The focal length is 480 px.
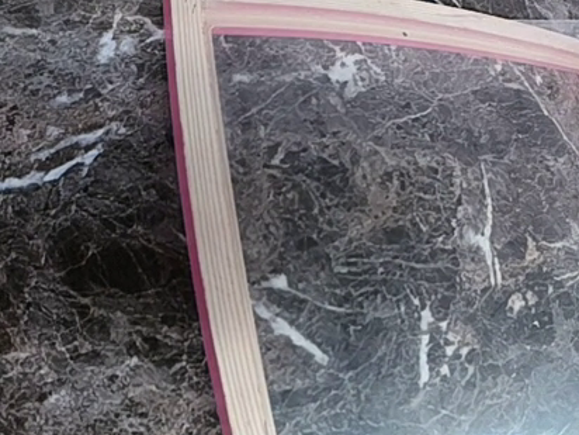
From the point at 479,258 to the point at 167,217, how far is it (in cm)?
16.4

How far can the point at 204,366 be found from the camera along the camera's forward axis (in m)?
0.186

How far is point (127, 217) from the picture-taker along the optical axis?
0.186m

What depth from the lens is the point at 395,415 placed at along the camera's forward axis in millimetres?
212

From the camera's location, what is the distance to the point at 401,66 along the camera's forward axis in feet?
0.824

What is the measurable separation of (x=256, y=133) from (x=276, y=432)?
130mm

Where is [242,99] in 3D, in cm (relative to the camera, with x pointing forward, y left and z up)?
(21.3, 2.1, 5.3)

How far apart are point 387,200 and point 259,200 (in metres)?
0.065

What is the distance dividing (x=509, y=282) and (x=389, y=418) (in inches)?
4.19

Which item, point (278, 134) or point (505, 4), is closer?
point (278, 134)

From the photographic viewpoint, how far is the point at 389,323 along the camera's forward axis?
22.0cm

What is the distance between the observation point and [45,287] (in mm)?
169

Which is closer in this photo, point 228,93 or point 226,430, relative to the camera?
point 226,430

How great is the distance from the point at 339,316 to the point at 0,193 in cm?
15.3

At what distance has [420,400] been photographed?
21.9 cm

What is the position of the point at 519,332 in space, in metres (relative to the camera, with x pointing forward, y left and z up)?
(0.250, -0.132, -0.066)

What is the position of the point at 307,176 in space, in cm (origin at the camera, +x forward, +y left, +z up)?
(21.8, -0.8, 1.8)

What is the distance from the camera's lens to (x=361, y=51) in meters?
0.244

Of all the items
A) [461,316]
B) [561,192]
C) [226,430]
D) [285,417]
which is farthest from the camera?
[561,192]

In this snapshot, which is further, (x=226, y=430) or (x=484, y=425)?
(x=484, y=425)

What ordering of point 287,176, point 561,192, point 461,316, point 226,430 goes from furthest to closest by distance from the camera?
point 561,192, point 461,316, point 287,176, point 226,430

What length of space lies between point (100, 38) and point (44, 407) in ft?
0.509

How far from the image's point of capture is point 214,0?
195 mm
